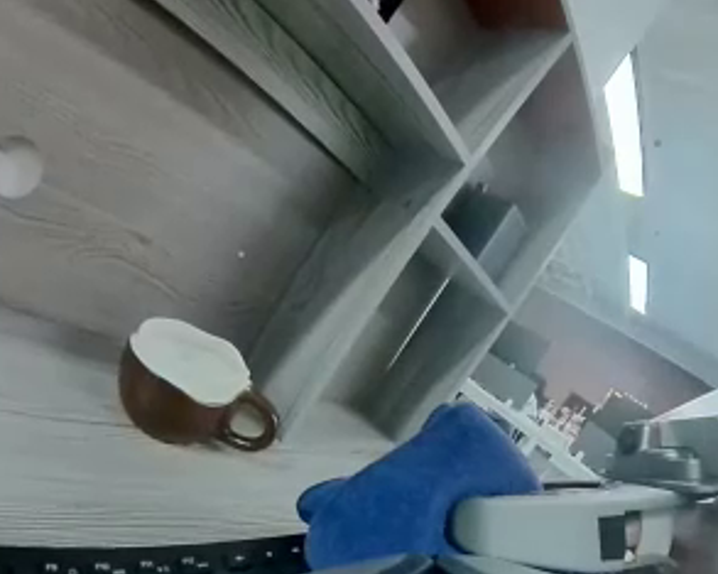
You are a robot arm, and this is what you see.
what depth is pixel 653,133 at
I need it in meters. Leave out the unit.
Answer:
2.115
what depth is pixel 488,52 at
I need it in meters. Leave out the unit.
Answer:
0.425
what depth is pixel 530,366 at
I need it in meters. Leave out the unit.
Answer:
2.551
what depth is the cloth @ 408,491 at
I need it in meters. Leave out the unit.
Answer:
0.146
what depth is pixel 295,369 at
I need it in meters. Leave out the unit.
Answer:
0.391
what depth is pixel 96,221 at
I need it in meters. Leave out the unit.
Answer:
0.321
